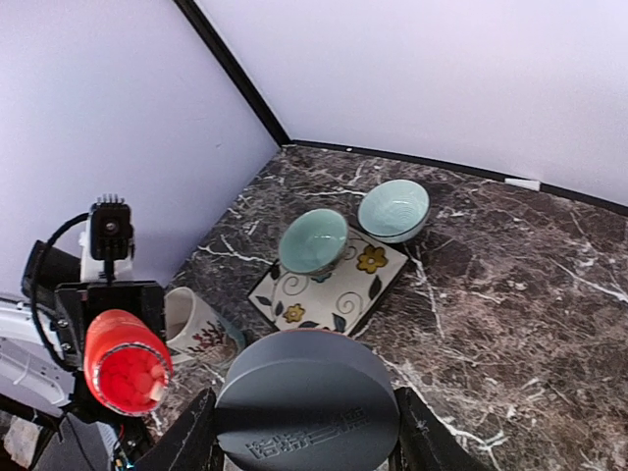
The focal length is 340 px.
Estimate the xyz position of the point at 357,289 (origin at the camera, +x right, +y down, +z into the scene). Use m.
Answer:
(0.078, 0.079, 0.491)

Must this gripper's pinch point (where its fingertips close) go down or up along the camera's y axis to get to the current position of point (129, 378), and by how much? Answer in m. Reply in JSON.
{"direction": "down", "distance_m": 0.023}

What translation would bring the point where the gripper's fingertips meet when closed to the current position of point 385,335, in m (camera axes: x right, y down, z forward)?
(0.109, 0.083, 0.345)

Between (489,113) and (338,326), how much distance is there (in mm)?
395

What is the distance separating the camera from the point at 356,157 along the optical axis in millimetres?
696

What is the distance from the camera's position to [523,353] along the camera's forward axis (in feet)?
1.082

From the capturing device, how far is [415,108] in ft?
1.758

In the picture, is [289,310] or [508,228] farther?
[289,310]

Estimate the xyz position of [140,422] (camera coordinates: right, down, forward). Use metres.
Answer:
(-0.319, 0.362, 0.532)

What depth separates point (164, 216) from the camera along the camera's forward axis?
2.487 ft

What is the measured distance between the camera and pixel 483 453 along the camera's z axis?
28.5 cm

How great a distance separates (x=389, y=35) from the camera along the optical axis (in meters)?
0.441

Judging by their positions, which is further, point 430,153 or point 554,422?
point 430,153

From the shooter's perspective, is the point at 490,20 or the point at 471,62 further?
the point at 471,62

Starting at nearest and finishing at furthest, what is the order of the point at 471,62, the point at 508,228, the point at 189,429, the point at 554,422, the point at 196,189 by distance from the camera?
1. the point at 189,429
2. the point at 554,422
3. the point at 471,62
4. the point at 508,228
5. the point at 196,189

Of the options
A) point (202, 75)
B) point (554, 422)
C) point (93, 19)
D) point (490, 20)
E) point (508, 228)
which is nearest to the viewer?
point (554, 422)

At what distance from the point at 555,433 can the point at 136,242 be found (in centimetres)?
84.6

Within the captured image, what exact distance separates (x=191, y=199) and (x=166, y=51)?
1.199 ft

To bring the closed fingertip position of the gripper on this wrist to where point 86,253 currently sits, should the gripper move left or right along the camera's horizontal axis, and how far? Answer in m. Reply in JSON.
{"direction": "left", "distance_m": 0.193}

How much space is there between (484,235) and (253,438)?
18.44 inches

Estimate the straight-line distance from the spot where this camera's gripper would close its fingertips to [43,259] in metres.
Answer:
0.319

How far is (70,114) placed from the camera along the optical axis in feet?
1.772

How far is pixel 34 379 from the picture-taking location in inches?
15.39

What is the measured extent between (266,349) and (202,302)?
0.416 meters

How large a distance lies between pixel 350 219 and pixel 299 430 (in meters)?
0.531

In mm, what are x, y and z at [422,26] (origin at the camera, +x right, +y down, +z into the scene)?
(165, -296, 390)

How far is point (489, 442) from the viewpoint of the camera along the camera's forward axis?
290 mm
